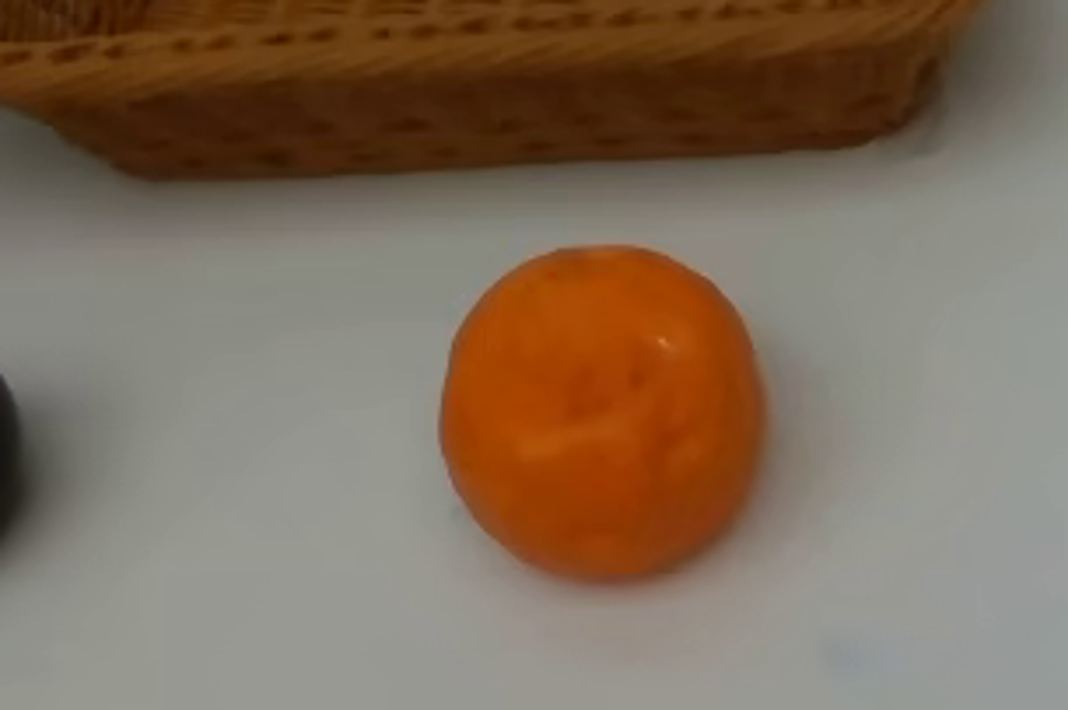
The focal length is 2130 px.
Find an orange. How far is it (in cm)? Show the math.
Pixel: (600, 400)
Edge pixels: (602, 250), (602, 582)
Size in the image = 582 − 250 = 332 px
True size ≈ 7.3 cm
Distance = focal length × true size / size in the image = 2130 × 7.3 / 332 = 46.8 cm
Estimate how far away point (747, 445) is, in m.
0.46
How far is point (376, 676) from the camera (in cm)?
46.3
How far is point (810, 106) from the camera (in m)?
0.54
